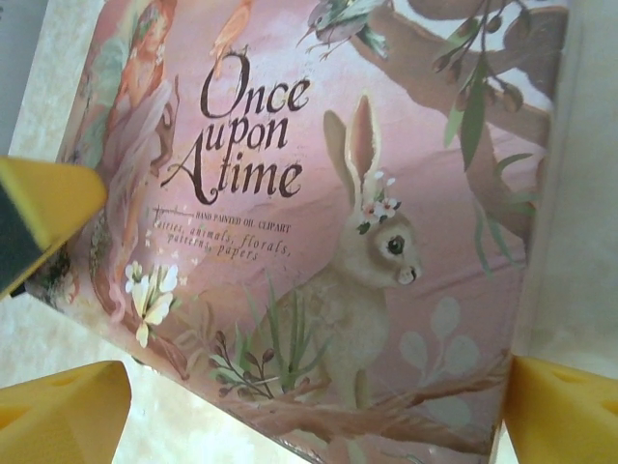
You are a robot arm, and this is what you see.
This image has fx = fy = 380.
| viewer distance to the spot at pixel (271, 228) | 11.7 centimeters. |
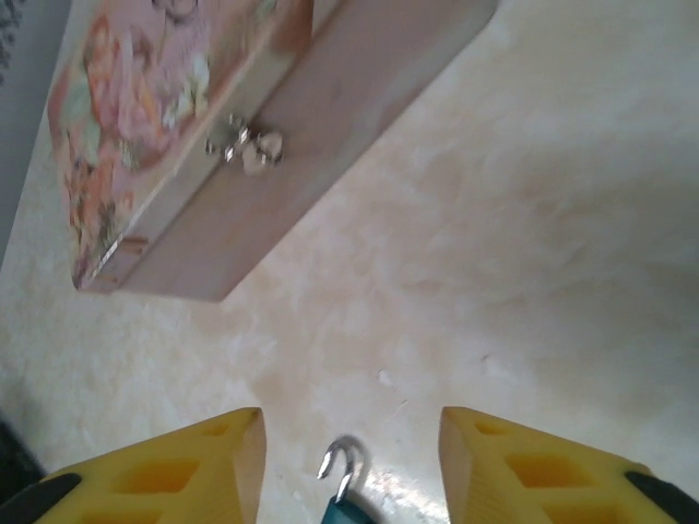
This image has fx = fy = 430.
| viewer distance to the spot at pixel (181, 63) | 19.4 centimeters. |
